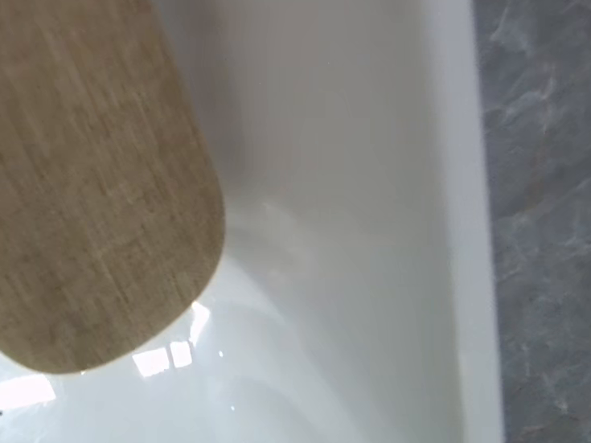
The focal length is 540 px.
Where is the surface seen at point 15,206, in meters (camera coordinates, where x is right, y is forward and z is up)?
(-0.049, 0.088, 0.002)

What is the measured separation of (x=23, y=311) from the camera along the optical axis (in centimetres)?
9.5

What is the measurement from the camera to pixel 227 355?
15.5 cm

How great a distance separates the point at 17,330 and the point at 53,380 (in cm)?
4.3

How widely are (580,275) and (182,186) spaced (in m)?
0.159

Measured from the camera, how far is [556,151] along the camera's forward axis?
0.664 ft

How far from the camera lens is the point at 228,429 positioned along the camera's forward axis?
0.161 m

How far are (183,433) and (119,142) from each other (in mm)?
91

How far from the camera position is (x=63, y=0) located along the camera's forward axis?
0.086 m

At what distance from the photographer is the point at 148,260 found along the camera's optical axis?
0.107 meters

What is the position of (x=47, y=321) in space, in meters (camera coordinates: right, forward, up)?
(-0.048, 0.099, -0.019)

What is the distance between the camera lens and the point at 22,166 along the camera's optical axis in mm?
87

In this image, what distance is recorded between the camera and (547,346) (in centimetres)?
22.3

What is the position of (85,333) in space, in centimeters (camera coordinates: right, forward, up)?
(-4.2, 10.4, -2.2)

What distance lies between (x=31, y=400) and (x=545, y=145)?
0.551ft

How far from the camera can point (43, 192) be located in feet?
0.296
